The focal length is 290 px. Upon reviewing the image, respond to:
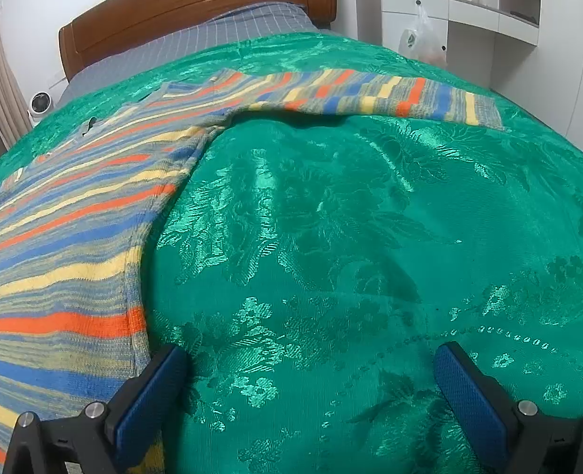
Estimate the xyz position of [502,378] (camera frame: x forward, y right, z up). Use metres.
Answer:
(0.073, 0.073, -0.048)

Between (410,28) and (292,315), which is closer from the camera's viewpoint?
(292,315)

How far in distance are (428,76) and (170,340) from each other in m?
0.37

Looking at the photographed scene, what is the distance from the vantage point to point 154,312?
11.0 cm

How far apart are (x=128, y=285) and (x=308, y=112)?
0.19m

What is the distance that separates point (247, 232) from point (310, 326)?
0.182 ft

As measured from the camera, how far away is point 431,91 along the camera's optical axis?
23.3cm

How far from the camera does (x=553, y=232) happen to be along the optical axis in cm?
10.2

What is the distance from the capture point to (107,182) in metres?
0.19

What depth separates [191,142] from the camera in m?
0.21

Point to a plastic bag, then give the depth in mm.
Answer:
(421, 39), 1182 mm

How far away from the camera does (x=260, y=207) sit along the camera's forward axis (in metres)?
0.15

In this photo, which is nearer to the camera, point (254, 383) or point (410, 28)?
point (254, 383)

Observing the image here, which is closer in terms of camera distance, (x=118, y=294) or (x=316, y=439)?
(x=316, y=439)

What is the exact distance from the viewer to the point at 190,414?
82mm

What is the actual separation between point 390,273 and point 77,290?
142 mm

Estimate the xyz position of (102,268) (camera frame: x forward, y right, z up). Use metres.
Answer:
(0.117, -0.090, -0.013)

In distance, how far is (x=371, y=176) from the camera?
160 millimetres
